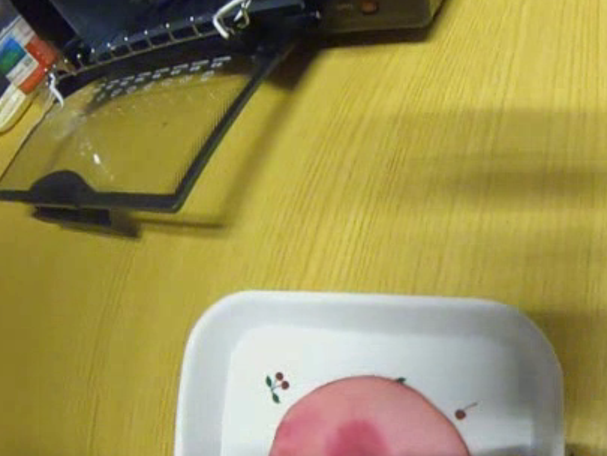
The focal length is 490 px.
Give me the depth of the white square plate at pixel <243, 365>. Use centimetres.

Approx. 21.4cm.

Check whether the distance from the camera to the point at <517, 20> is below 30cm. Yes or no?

Yes.

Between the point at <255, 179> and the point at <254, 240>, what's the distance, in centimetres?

Approx. 4.0cm.

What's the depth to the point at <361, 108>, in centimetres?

Approx. 25.3cm.

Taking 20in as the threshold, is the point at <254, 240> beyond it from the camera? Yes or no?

No.

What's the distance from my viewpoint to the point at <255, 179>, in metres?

Approx. 0.267m.

